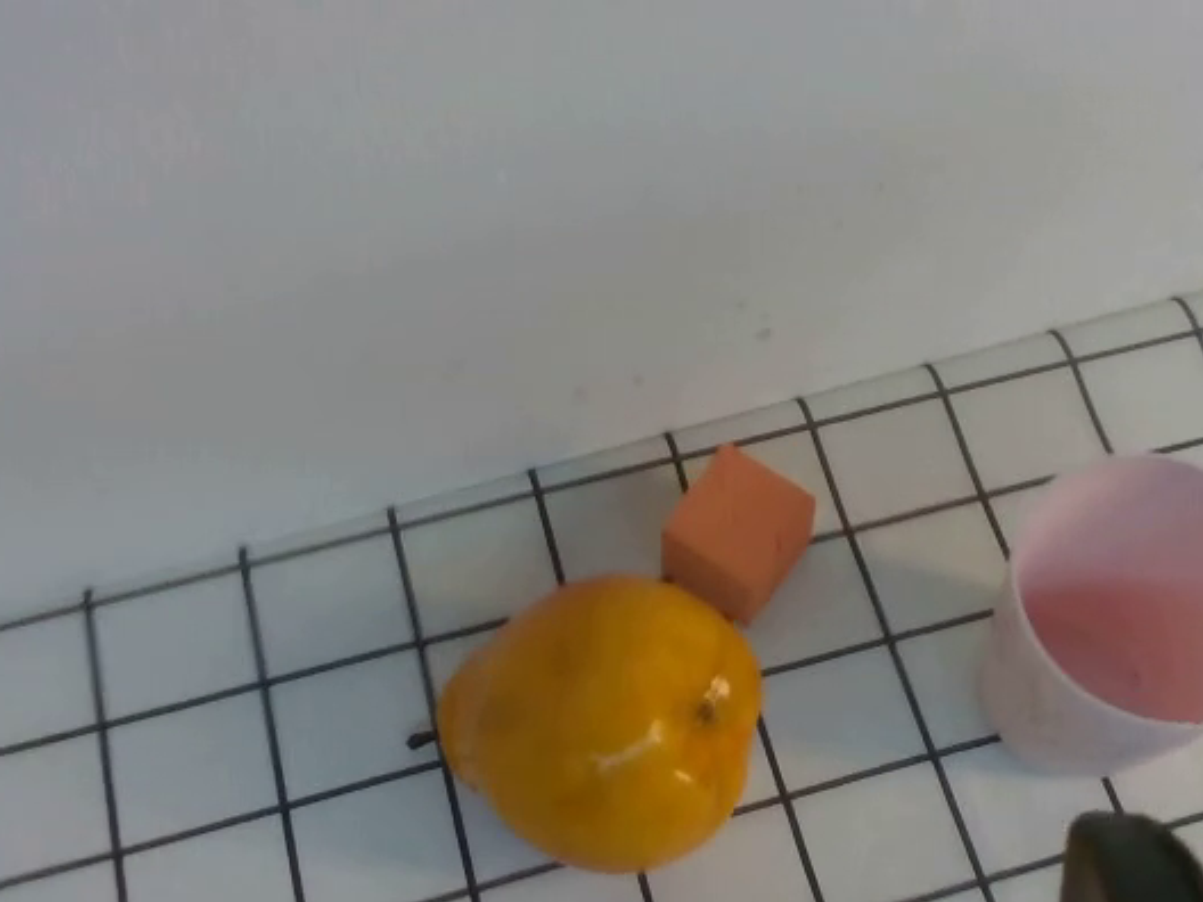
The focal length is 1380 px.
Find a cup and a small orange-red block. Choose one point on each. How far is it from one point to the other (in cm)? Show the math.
Cup: pixel (1149, 613), depth ≈ 46.3 cm
Small orange-red block: pixel (739, 529), depth ≈ 45.2 cm
Difference across the image ≈ 13.9 cm
Depth difference = 46.3 - 45.2 = 1.1 cm
Distance = √(difference across the image² + depth difference²) = √(13.9² + 1.1²) = 13.9 cm
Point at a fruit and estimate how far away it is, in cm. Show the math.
Position in the image: (602, 718)
Edges: (510, 825), (719, 616)
Size in the image = √((719 - 510)² + (825 - 616)²) = 296 px
Real size ≈ 8.6 cm
Distance from the camera = focal length × real size / size in the image = 1380 × 8.6 / 296 = 40.1 cm
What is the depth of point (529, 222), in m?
0.357
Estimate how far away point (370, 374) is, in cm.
39.4
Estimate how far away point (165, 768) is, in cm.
44.9
